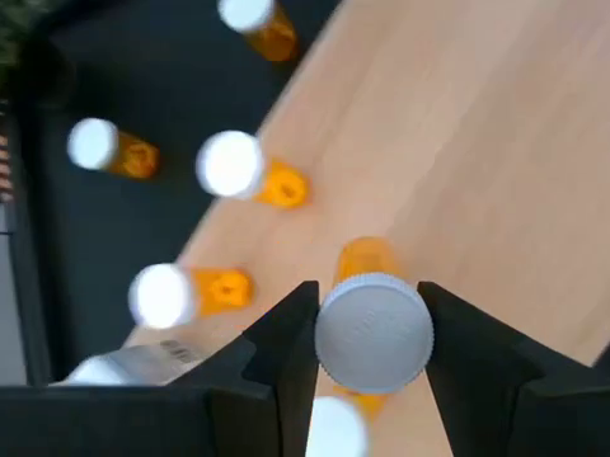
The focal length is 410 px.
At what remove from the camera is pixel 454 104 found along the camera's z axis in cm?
18.9

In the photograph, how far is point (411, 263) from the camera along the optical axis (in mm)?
190

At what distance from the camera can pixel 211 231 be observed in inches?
9.14

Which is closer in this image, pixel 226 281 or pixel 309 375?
pixel 309 375

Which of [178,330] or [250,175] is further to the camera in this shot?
[178,330]

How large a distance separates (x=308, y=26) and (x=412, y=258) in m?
0.283

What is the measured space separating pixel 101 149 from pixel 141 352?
235 millimetres

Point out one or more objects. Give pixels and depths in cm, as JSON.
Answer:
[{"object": "pale wooden shelf", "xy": [536, 165], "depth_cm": 17.3}, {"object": "orange bottle", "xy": [366, 334], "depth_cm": 8.4}]

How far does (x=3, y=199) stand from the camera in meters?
0.491

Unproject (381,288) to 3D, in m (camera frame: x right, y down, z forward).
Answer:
(0.016, 0.012, 0.084)

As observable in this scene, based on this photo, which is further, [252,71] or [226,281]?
[252,71]

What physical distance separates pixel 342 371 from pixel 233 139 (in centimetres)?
10.5

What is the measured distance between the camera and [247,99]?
399 millimetres

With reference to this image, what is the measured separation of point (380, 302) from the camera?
84 millimetres

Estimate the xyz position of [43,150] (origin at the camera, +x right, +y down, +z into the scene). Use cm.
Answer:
(-29.6, -8.9, 48.9)

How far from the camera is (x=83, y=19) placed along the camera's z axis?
48.2 cm

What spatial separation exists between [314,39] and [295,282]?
0.262m

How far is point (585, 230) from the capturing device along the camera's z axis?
164 mm
